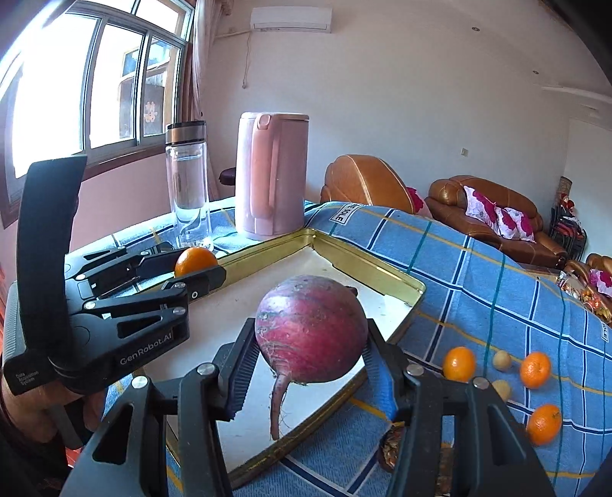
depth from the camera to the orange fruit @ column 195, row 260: 16.9 centimetres.
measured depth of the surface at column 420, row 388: 6.3 centimetres.
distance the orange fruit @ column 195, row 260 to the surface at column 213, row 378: 12.1 centimetres.
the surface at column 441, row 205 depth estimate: 211.2 centimetres.
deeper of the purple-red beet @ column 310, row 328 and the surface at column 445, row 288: The surface at column 445, row 288.
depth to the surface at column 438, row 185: 219.7 centimetres.
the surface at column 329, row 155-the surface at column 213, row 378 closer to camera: The surface at column 213, row 378.
